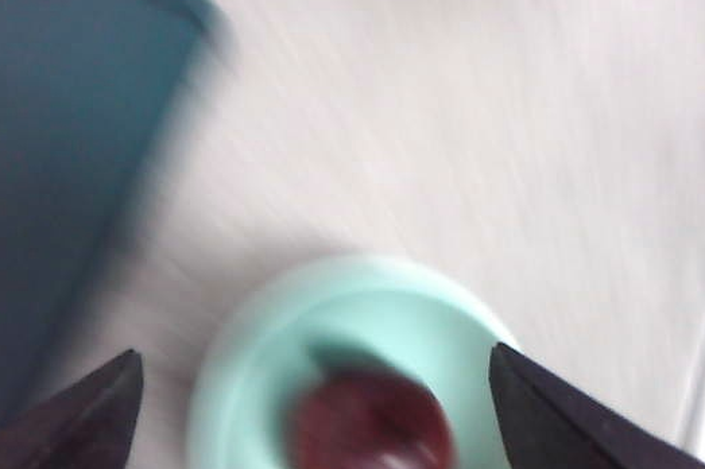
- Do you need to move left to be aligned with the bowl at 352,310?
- No
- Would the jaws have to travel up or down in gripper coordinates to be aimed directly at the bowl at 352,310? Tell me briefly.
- Move down.
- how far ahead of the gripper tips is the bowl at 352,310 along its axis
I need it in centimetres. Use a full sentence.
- Along the gripper's pointing direction, the bowl at 352,310 lies ahead of the fingertips by 10.9 centimetres.
